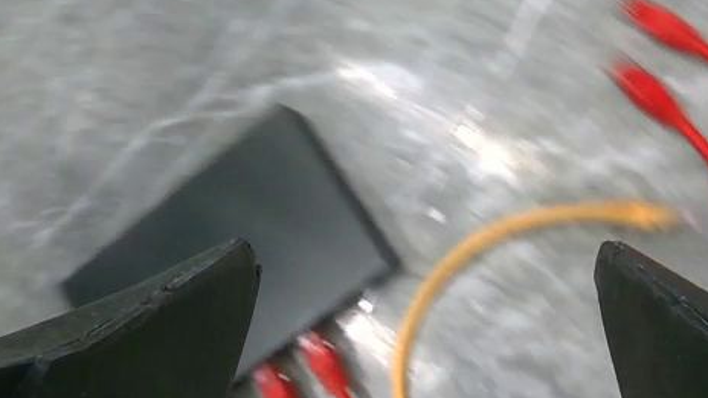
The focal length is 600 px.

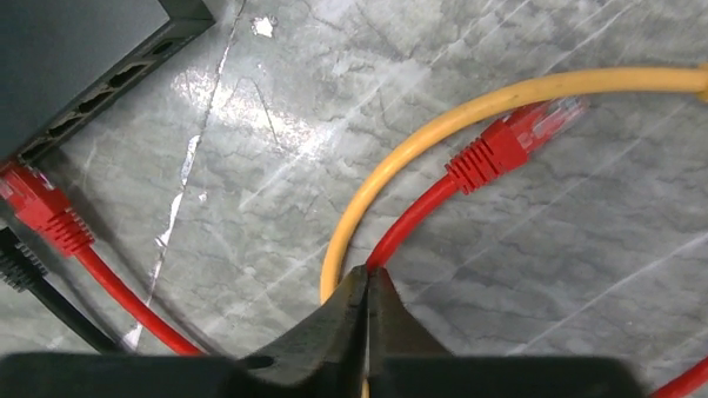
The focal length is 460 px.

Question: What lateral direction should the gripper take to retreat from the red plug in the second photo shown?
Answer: Right.

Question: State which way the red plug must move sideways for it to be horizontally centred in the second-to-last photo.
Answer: Left.

